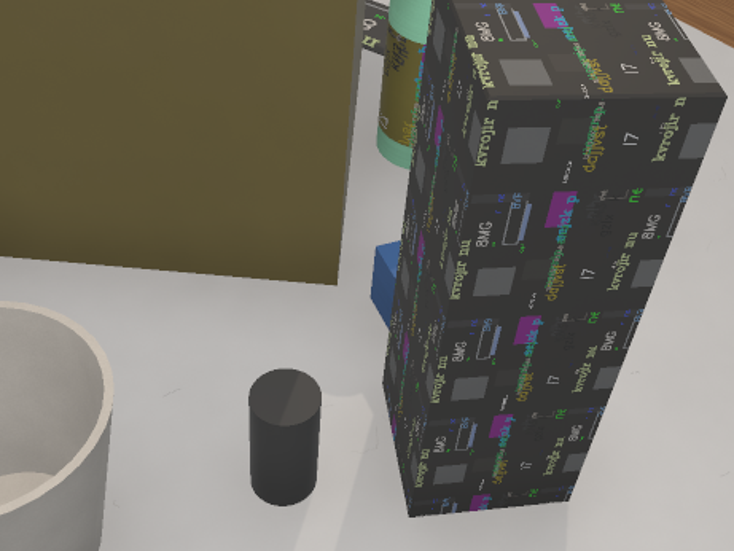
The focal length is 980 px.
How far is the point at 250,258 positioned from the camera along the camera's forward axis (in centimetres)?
45.7

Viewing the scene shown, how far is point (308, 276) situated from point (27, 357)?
0.15 meters

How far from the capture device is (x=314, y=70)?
15.11 inches

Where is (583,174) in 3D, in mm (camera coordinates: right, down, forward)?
(59, -28, 265)

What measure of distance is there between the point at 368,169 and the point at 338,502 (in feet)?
0.68

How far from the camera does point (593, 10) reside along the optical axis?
10.93 inches

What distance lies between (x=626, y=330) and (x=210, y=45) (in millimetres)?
189

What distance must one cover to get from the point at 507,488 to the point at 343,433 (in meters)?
0.07

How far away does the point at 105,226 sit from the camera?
448 mm

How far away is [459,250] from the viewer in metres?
0.28

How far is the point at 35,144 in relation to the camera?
1.369 ft

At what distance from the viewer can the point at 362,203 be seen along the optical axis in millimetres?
510

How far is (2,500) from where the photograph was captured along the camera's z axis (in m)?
0.37

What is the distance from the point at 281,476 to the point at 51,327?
0.323ft

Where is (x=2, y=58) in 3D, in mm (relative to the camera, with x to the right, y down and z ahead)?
(-141, -84, 388)

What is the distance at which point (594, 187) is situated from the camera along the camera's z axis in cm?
26.9

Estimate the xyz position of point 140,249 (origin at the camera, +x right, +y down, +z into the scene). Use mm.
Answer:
(-103, -12, 457)
